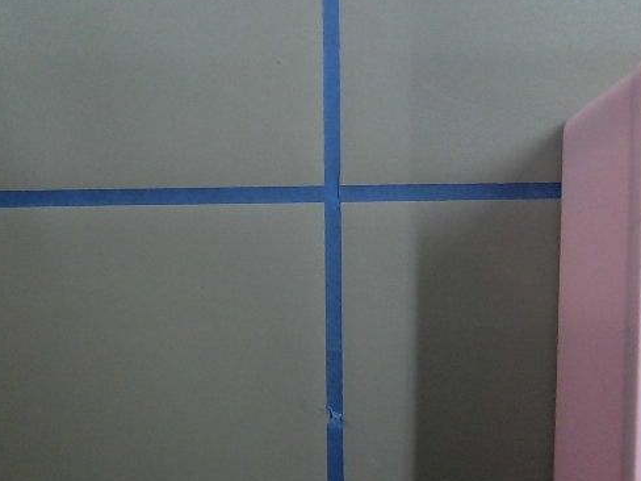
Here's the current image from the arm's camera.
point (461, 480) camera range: 36.5cm
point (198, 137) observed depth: 36.0cm
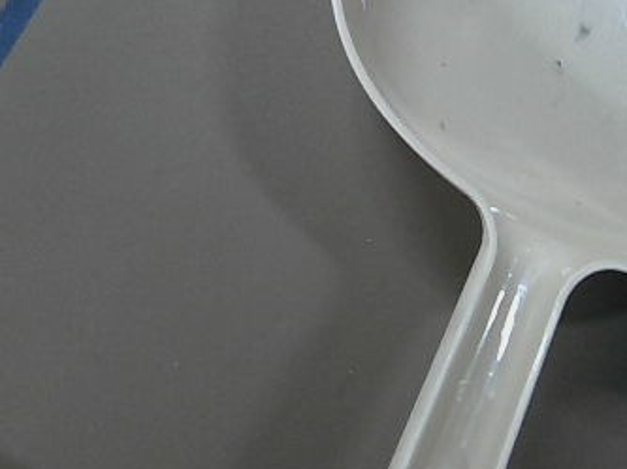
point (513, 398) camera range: 25.5cm
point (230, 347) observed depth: 32.2cm
